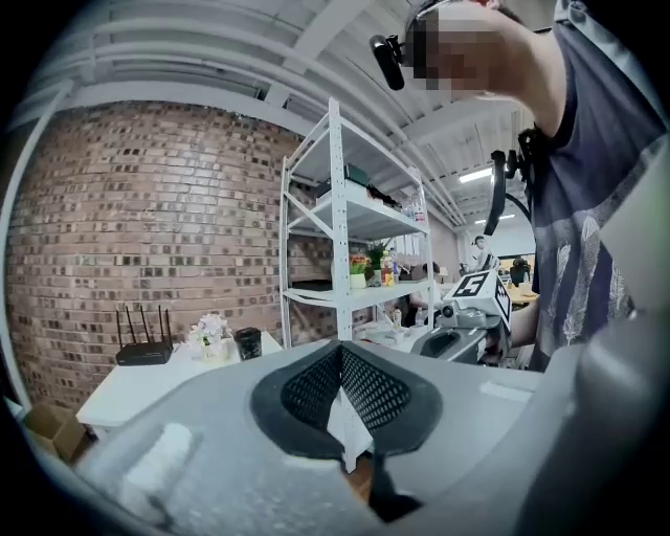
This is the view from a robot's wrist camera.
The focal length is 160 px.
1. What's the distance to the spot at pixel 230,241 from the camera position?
0.84 m
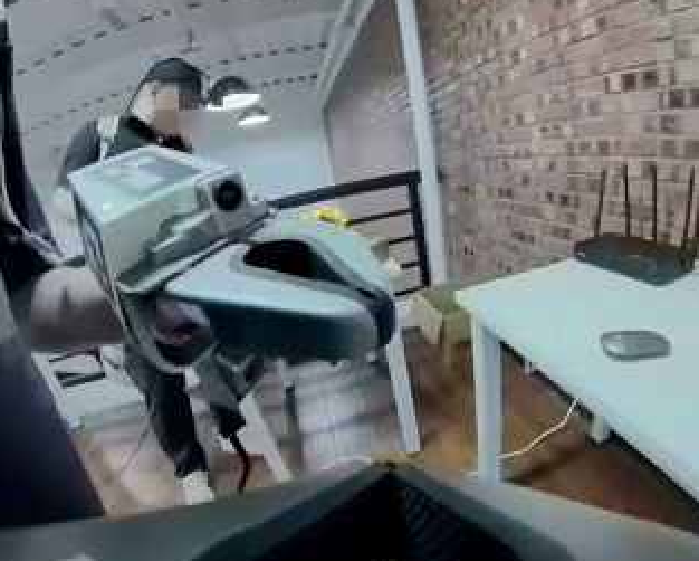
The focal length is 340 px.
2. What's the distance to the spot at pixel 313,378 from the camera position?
1.83 m
